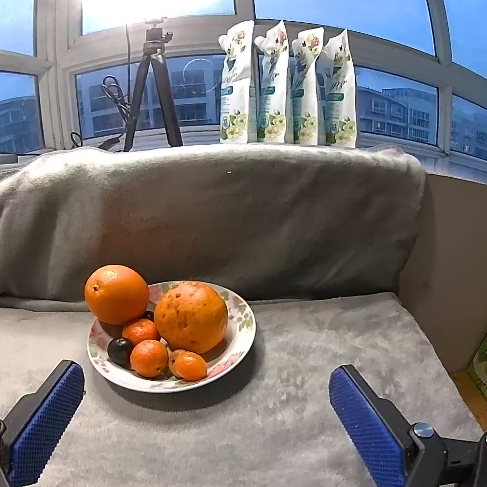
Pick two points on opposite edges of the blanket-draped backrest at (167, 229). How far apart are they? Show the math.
Real size ≈ 16.6 cm
Opposite edges: (166, 147), (169, 280)
Size in pixels = √((169 − 166)² + (280 − 147)²) = 133 px
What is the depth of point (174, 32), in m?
0.770
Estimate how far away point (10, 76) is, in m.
0.658
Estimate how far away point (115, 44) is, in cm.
78.3
